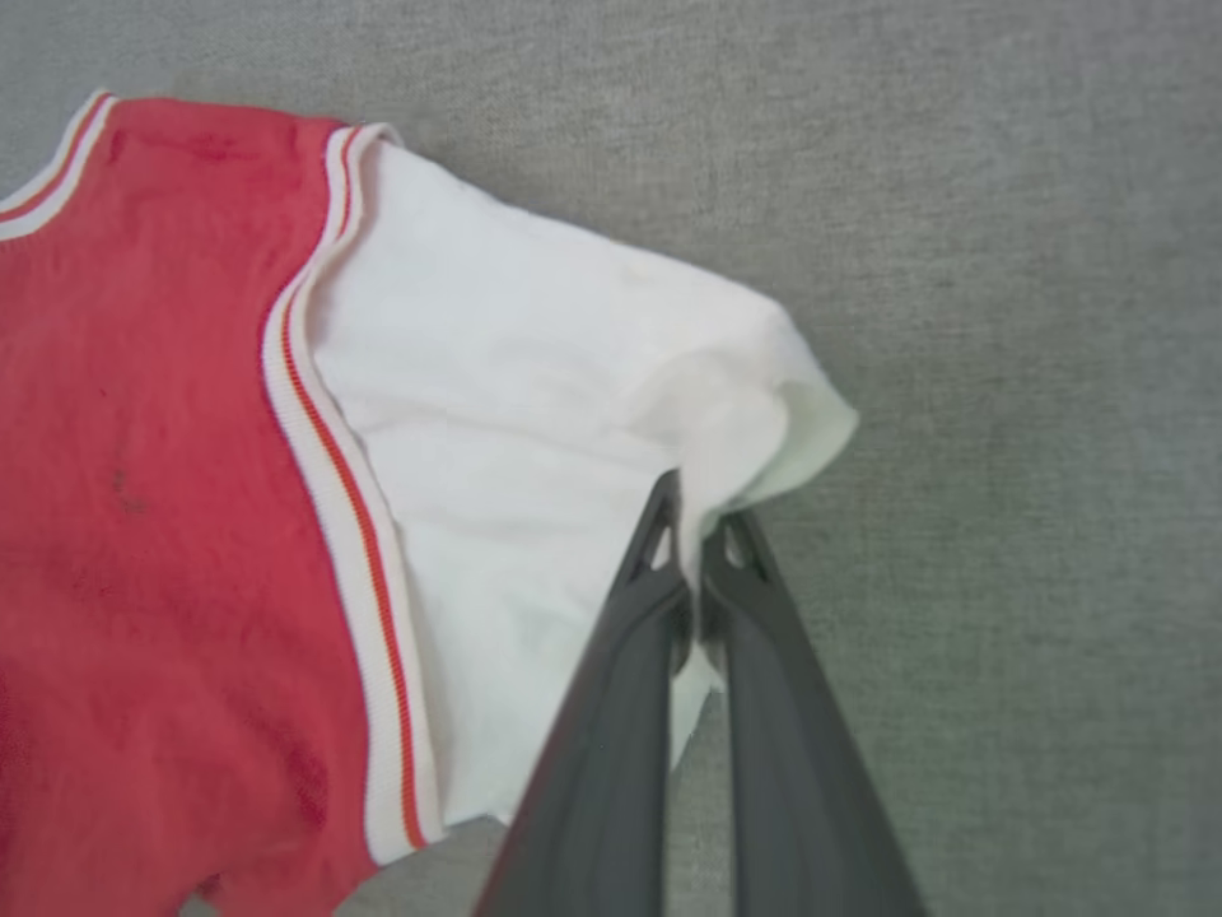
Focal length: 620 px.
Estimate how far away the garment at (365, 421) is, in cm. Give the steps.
True span ≈ 17.2 cm
Edge pixels: (365, 127), (365, 875)
Apparent span = 875 − 127 = 748 px
Distance = focal length × true span ÷ apparent span = 620 × 17.2 ÷ 748 = 14.3 cm
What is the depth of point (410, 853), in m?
0.14
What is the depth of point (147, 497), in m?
0.15
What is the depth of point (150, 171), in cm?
16.1
